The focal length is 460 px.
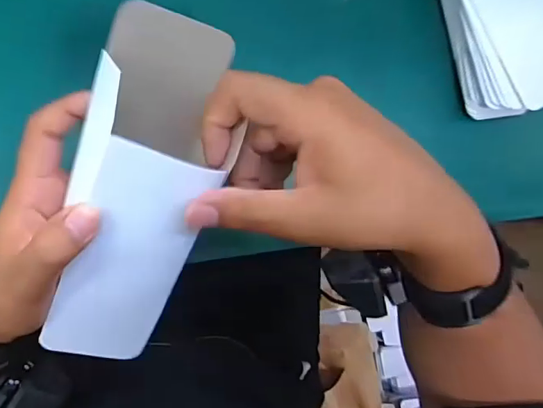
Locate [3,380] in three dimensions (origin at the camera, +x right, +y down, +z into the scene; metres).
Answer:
(-0.173, 0.114, 0.280)

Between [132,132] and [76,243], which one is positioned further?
[132,132]

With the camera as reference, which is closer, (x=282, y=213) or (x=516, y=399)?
(x=282, y=213)

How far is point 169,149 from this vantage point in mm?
250

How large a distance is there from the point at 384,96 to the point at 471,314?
298 millimetres

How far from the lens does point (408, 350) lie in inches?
15.12

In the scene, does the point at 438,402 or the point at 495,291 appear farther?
the point at 438,402

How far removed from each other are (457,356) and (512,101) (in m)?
0.227

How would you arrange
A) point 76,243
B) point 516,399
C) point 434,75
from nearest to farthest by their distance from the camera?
point 76,243, point 516,399, point 434,75

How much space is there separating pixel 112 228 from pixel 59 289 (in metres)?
0.050

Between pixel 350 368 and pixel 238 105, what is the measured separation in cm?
96.4

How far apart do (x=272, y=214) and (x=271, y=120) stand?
4.4cm

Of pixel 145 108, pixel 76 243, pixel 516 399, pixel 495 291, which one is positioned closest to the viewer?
pixel 76 243

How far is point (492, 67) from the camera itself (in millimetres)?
447

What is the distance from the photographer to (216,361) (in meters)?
0.442

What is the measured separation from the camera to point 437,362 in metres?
0.373

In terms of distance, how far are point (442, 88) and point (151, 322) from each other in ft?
1.229

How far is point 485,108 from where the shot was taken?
0.450 meters

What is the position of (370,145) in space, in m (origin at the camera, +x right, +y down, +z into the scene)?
(0.045, -0.028, 0.228)

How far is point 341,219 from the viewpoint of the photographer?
0.232m

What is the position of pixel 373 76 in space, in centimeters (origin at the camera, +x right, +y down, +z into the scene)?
(10.7, -14.0, 52.1)

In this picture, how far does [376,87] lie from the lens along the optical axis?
526 millimetres

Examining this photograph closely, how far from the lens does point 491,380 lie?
35.2 cm
